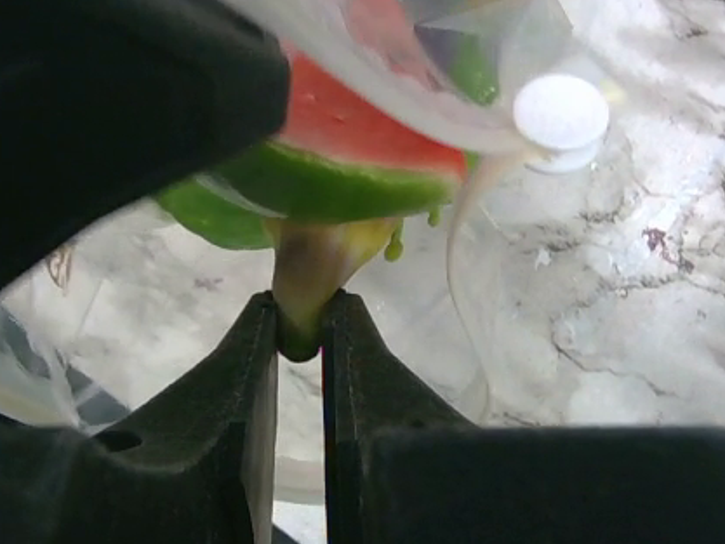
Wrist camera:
Guess how far the spot at pixel x=223, y=273 is from the lens. Reply in plain English.
The depth is 319 mm.

please estimate depth for the spot at pixel x=652, y=59
Reply in plain English.
280 mm or so.

At what distance from the camera does the spot at pixel x=644, y=398 appear? Reply in plain English.
297 mm or so.

Distance of the spot at pixel x=543, y=256 from the lens? Reply in plain English.
296 mm, roughly.

Depth-wise, how much farther is the spot at pixel x=284, y=444 than the spot at pixel x=186, y=73? Reply in plain English.
Something like 256 mm.

Work out how far the spot at pixel x=357, y=280 is from the camera's viewpoint. Reply in plain English.
About 307 mm from the camera.

How far is the spot at pixel x=223, y=273 away from the spot at pixel x=652, y=59? Reply in plain English.
Straight line: 210 mm.

How much is the distance from the spot at pixel x=357, y=280 to the spot at pixel x=543, y=256? Reply in plain English.
That's roughly 82 mm.

